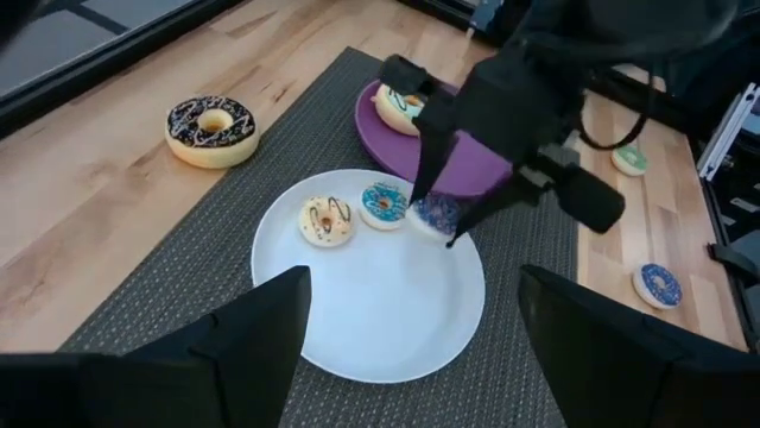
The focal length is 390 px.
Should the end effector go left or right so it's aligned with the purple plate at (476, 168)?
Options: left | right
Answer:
right
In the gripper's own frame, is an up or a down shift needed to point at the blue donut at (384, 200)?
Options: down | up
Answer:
down
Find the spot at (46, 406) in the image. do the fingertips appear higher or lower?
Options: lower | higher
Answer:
higher
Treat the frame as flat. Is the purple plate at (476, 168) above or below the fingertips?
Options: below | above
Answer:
above
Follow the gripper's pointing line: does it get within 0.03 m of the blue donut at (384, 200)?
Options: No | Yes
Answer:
No
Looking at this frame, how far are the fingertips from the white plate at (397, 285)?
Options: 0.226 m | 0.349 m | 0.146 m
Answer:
0.226 m
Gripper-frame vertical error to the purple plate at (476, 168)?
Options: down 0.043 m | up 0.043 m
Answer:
down 0.043 m
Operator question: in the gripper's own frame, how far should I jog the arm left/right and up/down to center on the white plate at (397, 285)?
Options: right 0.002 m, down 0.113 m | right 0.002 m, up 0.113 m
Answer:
right 0.002 m, down 0.113 m
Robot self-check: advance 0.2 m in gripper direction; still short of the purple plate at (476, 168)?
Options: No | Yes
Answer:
Yes
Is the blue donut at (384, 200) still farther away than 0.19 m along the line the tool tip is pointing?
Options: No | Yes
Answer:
Yes
